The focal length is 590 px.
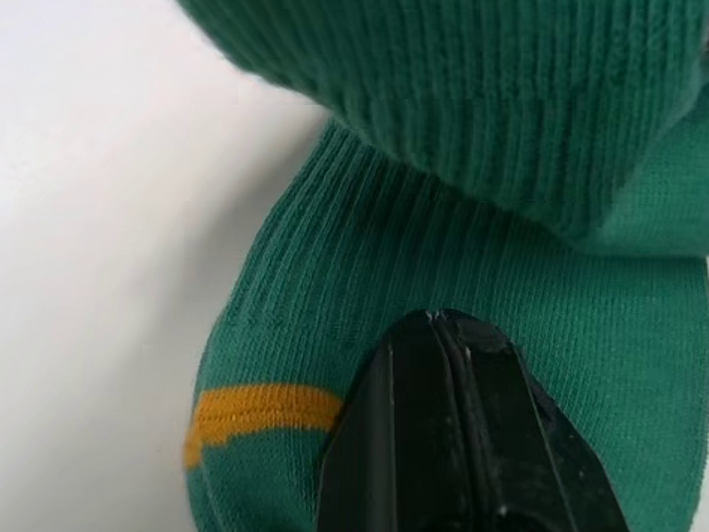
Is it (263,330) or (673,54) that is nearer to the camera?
(673,54)

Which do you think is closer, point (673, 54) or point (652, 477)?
point (673, 54)

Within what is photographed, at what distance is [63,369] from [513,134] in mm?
100

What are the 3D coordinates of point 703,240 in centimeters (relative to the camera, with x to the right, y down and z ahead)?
(6.0, -0.4, 9.8)

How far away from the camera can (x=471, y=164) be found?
0.220ft

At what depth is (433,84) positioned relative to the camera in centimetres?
6.1

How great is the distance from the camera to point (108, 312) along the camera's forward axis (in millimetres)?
126

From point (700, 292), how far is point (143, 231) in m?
0.118

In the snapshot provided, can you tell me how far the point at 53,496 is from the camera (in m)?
0.105

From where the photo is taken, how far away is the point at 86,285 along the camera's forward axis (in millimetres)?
130

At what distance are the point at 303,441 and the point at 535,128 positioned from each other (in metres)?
0.053

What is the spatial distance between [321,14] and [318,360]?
50 mm

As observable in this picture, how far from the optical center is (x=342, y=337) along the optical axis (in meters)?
0.093

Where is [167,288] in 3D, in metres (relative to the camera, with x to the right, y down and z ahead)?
(-0.040, 0.005, 0.129)

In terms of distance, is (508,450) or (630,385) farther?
(630,385)

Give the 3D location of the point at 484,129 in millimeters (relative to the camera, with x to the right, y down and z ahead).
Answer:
(14, -15, 63)

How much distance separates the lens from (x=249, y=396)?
0.285 ft

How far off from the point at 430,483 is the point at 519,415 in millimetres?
13

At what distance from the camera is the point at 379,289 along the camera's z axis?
0.098m

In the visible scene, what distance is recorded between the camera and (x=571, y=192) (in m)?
0.072
